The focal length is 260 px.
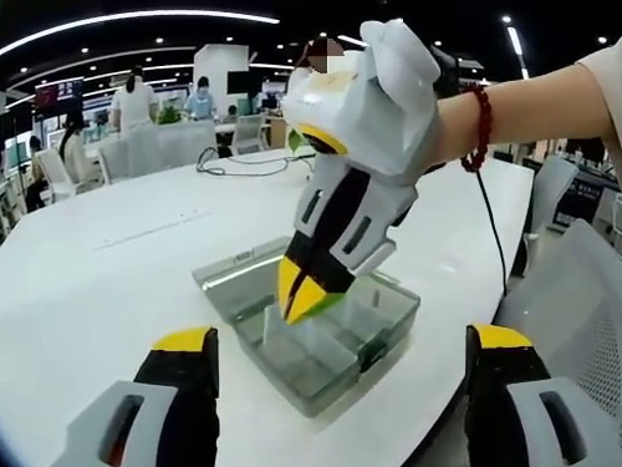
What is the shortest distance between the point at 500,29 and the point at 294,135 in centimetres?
510.0

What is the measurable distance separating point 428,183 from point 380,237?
75.1 centimetres

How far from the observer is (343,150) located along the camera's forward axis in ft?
0.41

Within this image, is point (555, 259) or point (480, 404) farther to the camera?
point (555, 259)

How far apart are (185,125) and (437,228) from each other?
3.768ft

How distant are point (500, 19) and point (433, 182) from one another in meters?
4.57

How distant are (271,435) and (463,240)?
1.501 feet

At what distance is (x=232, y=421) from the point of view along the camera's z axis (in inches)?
7.01

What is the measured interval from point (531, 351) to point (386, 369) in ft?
0.61

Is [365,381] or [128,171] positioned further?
[128,171]

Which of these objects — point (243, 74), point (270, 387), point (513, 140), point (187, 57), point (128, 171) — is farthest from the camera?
point (187, 57)

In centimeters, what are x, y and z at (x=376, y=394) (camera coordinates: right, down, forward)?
(5.5, 14.9, 20.4)

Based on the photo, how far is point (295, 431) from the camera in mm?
173

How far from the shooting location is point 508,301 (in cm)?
27.8

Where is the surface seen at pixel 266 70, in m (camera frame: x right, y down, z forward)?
(-1.130, -3.751, 5.218)

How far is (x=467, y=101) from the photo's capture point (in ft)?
0.47

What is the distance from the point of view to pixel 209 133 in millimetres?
1155

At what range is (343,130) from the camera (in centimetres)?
10.9

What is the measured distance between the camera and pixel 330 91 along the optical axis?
108 millimetres

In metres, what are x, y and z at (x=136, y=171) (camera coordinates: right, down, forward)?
(-0.788, -0.255, 0.958)

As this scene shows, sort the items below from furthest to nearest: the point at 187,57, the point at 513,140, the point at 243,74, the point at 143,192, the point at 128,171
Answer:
the point at 187,57
the point at 243,74
the point at 128,171
the point at 143,192
the point at 513,140

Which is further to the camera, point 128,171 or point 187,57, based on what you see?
point 187,57

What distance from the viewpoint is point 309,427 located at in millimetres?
177
